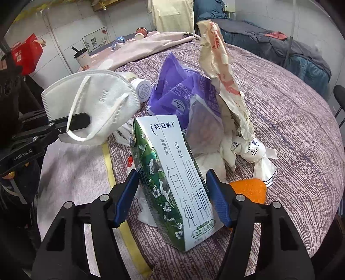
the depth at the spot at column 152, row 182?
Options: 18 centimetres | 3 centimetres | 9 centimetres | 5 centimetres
9 centimetres
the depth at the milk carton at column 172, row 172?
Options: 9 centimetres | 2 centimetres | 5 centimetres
9 centimetres
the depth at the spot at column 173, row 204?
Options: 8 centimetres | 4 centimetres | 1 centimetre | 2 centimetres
8 centimetres
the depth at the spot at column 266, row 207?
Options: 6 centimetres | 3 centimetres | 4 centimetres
6 centimetres
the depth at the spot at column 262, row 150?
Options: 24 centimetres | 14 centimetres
14 centimetres
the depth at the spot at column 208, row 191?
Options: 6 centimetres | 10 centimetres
10 centimetres
